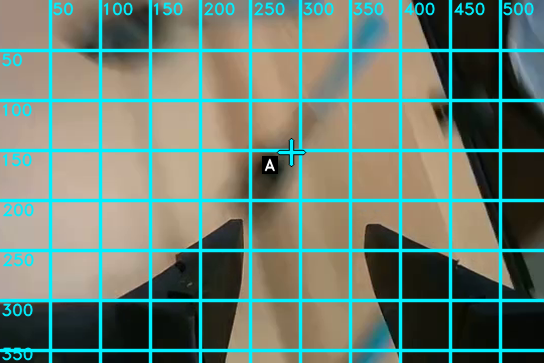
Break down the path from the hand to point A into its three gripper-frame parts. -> left: 2mm; up: 4mm; forward: 105mm
